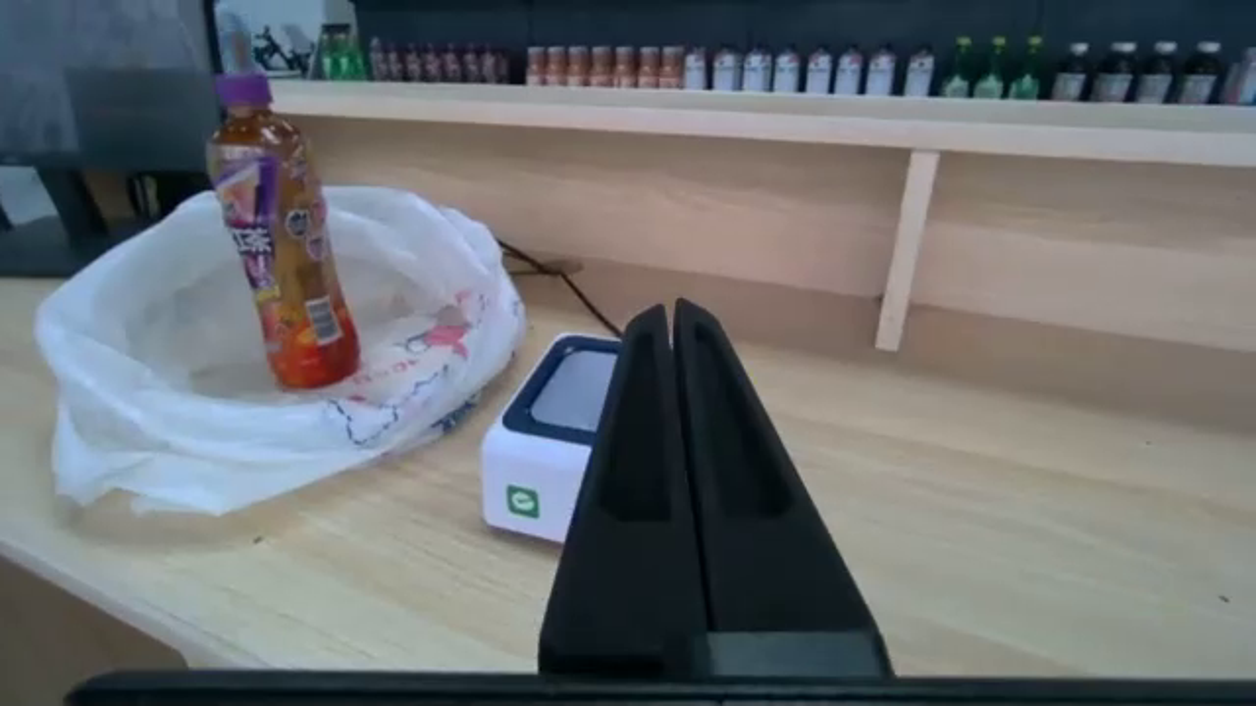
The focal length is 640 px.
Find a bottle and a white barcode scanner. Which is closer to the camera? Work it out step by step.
Bottle: at (281, 234), depth ≈ 44.1 cm
White barcode scanner: at (554, 436), depth ≈ 34.0 cm
Compare the depths: 34.0 < 44.1
Closer: white barcode scanner
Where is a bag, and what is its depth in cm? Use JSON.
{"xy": [136, 393], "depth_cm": 40.4}
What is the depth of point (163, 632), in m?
0.32
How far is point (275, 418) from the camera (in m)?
0.42
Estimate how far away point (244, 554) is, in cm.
35.1
